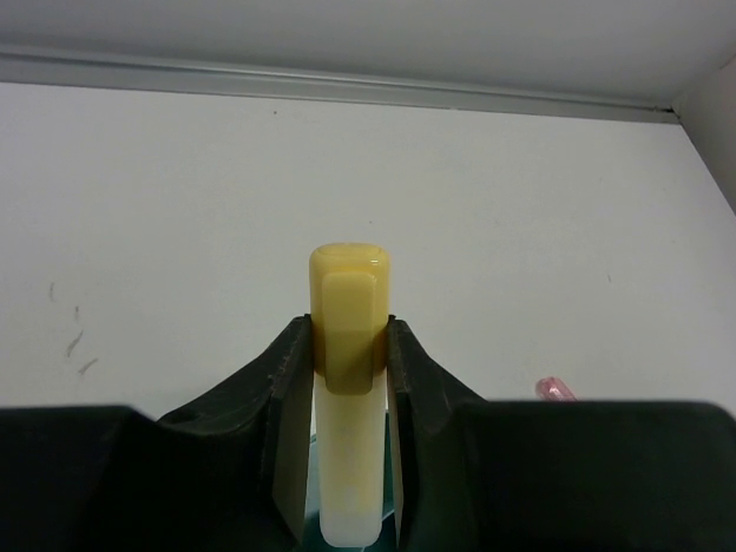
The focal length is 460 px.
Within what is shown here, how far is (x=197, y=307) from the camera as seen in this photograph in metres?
0.33

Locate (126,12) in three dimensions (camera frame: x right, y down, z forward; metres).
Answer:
(-0.203, -0.222, 0.386)

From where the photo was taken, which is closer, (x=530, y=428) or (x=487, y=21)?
(x=530, y=428)

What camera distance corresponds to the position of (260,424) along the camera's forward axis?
7.2 centimetres

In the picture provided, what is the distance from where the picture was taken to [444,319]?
0.39 meters

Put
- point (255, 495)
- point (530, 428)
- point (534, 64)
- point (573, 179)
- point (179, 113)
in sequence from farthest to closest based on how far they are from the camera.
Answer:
point (534, 64)
point (573, 179)
point (179, 113)
point (255, 495)
point (530, 428)

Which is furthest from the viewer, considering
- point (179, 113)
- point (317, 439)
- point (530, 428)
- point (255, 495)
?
point (179, 113)

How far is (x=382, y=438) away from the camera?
166 mm

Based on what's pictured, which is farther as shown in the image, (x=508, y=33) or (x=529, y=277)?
(x=508, y=33)

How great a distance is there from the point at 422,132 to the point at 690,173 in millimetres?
395

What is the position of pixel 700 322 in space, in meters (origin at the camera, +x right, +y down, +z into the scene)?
(0.356, 0.050, 0.487)

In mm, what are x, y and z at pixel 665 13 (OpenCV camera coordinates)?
(354, -312, 540)

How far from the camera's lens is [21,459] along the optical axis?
3.1 cm

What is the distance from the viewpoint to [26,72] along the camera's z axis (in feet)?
1.21

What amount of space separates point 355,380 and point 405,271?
0.25 meters

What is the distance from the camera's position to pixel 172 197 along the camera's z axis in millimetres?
357

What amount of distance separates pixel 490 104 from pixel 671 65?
30.6 centimetres

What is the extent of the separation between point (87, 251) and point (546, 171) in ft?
1.47

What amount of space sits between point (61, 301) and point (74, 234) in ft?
0.17

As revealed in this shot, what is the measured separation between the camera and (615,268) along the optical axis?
1.577ft

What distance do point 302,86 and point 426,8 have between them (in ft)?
0.48

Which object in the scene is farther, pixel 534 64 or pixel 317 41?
pixel 534 64

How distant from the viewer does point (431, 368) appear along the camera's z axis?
0.10 meters
